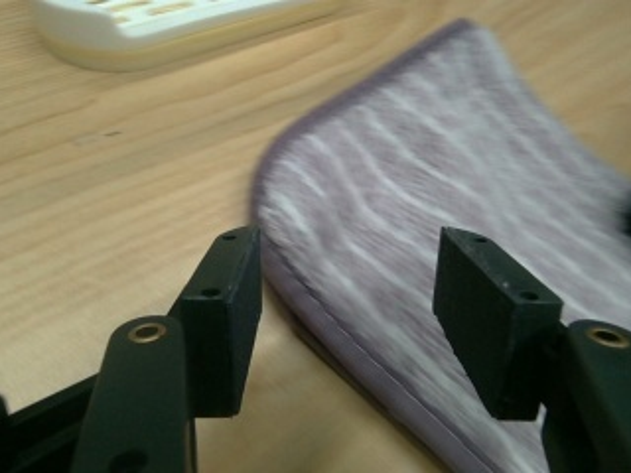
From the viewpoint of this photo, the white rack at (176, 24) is 180 mm away.
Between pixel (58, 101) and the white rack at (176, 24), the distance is 58 mm.
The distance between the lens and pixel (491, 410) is 77 mm.
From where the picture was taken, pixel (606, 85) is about 242 mm away.
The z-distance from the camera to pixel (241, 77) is 192 mm.
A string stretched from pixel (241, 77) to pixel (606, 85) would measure 204 mm.
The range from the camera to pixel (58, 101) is 165 mm.
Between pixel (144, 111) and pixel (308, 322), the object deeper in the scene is pixel (144, 111).
